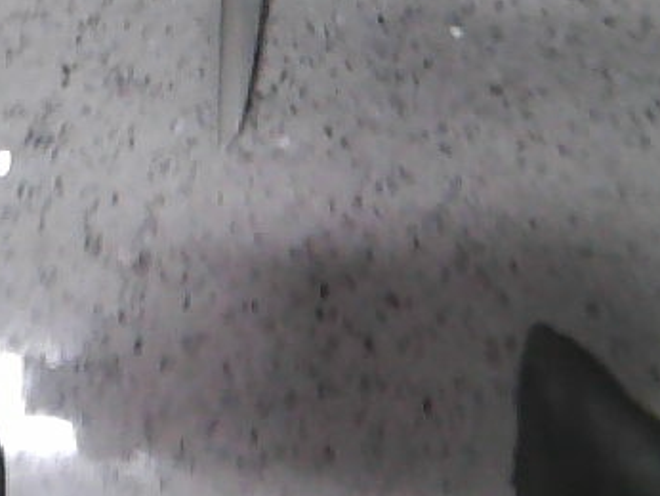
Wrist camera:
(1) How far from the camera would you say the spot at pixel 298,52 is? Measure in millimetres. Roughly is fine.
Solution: 216 millimeters, roughly.
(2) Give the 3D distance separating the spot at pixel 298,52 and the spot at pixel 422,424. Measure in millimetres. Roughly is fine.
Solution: Close to 90 millimeters.
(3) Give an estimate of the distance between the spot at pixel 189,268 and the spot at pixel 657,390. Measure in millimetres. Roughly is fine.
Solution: It comes to 110 millimeters.
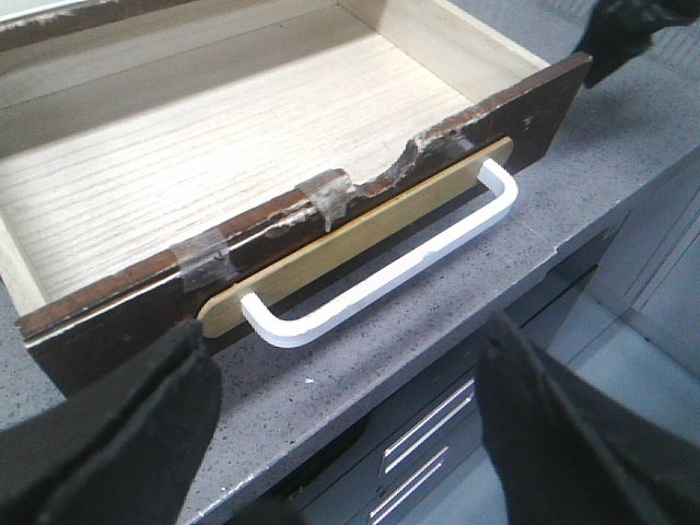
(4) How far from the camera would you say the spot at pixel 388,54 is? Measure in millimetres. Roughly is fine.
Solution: 418 millimeters, roughly.
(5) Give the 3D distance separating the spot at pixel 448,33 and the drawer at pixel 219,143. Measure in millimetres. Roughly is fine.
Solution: Close to 178 millimeters.
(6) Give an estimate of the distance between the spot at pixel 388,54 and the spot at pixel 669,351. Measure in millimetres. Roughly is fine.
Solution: It comes to 1218 millimeters.
